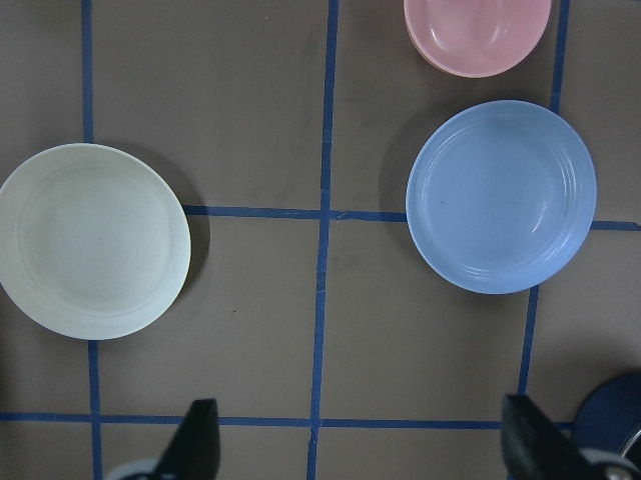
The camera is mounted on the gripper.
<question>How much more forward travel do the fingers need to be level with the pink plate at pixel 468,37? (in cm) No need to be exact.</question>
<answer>34</answer>
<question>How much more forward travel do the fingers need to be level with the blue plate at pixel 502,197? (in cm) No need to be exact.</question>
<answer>35</answer>
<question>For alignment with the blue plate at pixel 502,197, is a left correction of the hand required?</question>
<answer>no</answer>
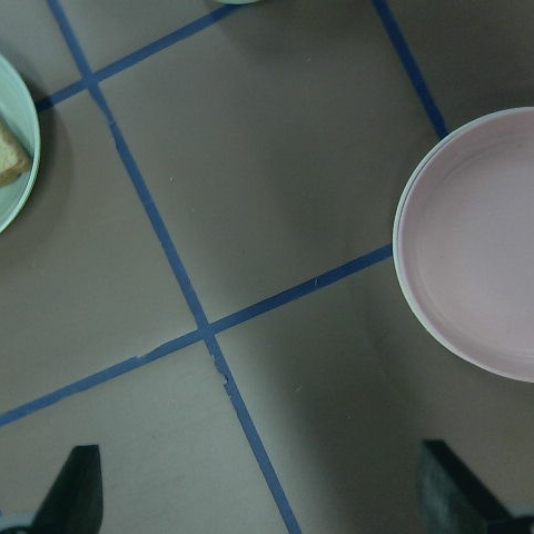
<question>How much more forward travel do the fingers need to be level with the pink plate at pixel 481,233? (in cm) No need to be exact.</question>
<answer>25</answer>
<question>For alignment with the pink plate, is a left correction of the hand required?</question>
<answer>no</answer>
